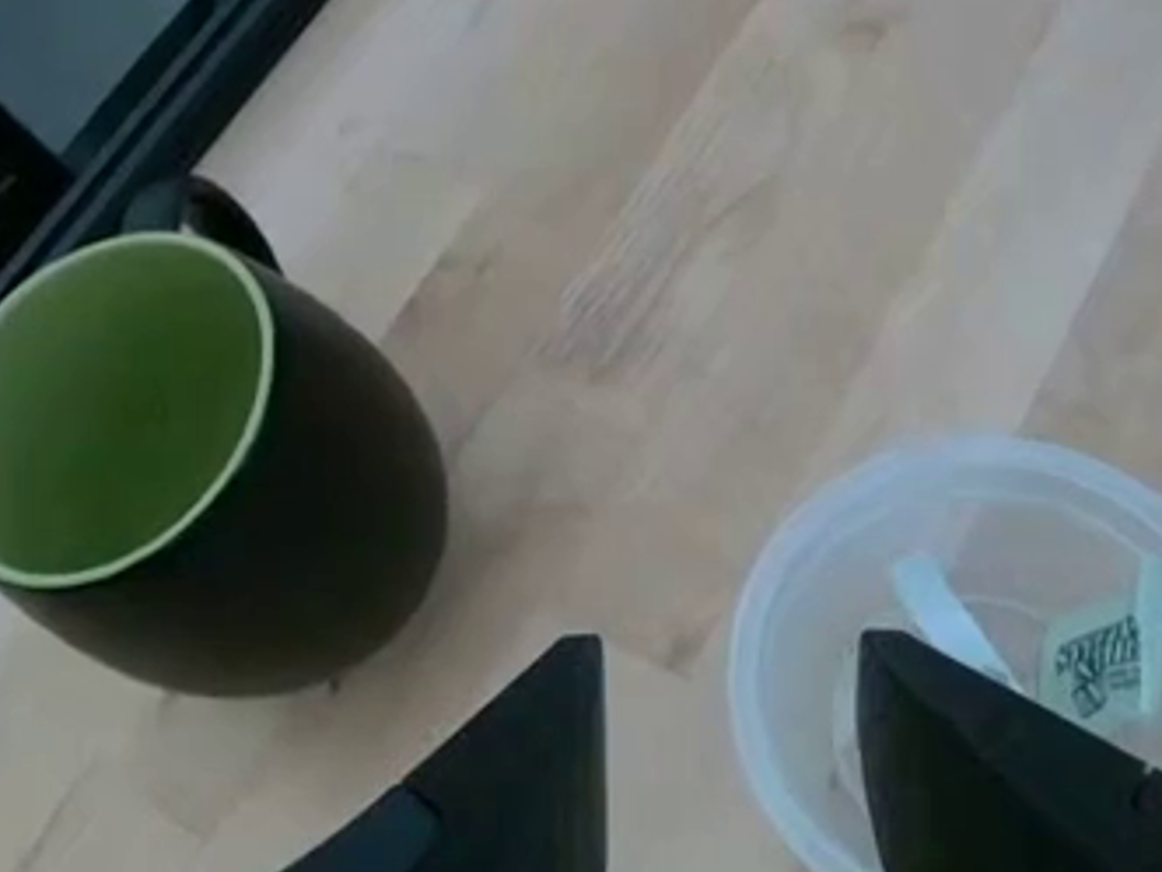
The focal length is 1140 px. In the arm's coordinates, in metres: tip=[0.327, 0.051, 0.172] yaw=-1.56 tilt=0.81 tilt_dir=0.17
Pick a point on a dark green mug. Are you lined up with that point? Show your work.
Dark green mug: at (106, 439)
Going straight down, the gripper lands at: (783, 844)
Error right in the image ≈ -0.157 m
Error up in the image ≈ 0.097 m
Image right, in the arm's axes = (cos(yaw), sin(yaw)) = (cos(-1.56), sin(-1.56)) = (0.011, -1.000)
Image up, in the arm's axes = (-sin(yaw), cos(yaw)) = (1.000, 0.011)
Move = error right · image right + error up · image up = -0.157 · (0.011, -1.000) + 0.097 · (1.000, 0.011) = (0.095, 0.158) m
Goal = tip + move = (0.327, 0.051) + (0.095, 0.158) = (0.422, 0.209) m
Length of the move = √(0.095² + 0.158²) = 0.184 m
Lined up (within 0.02 m)? 0.184 ≥ 0.02, so no
